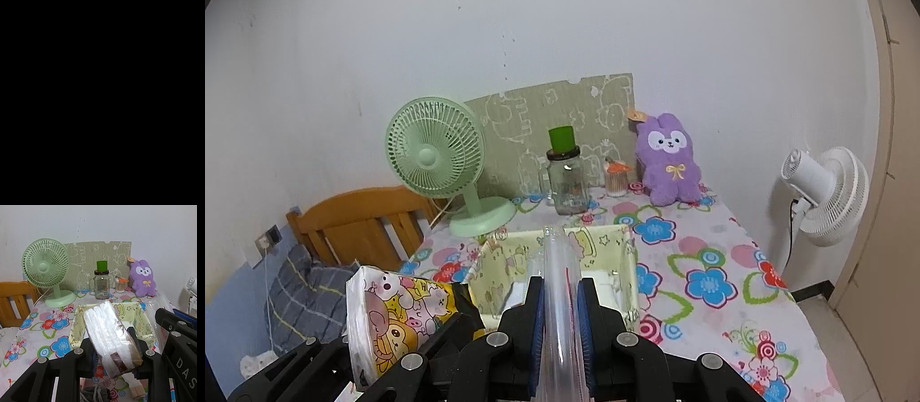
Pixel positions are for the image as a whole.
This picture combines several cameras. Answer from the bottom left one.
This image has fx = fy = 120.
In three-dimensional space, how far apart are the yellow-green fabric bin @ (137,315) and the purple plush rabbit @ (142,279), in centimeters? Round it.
Approx. 31 cm.
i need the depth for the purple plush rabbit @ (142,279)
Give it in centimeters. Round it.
Approx. 62 cm.
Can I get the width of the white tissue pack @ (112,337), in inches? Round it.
Approx. 1 in.
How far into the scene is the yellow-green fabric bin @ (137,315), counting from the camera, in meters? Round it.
Approx. 0.37 m.
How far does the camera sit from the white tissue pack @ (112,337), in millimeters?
Approx. 76 mm.
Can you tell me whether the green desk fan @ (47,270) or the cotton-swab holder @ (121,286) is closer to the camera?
The green desk fan.
